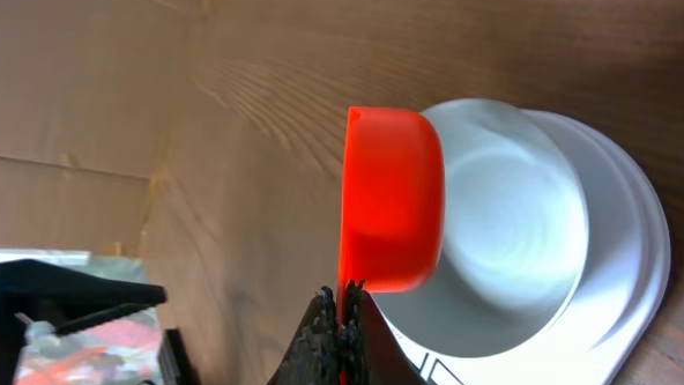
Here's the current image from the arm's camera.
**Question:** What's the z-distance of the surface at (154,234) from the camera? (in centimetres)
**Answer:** 82.8cm

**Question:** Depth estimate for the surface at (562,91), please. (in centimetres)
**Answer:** 22.7cm

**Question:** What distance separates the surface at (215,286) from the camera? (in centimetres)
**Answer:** 54.9cm

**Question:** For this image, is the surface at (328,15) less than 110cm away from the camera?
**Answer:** yes

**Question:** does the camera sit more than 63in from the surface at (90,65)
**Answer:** no

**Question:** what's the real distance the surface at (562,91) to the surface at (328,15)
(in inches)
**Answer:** 11.3in

